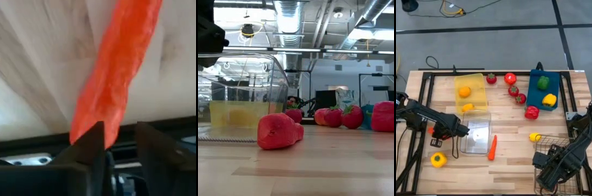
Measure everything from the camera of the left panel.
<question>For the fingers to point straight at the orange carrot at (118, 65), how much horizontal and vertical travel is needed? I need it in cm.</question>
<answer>left: 0.1 cm; up: 3.9 cm</answer>
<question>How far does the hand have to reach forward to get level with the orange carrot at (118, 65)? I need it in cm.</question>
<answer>0.9 cm</answer>
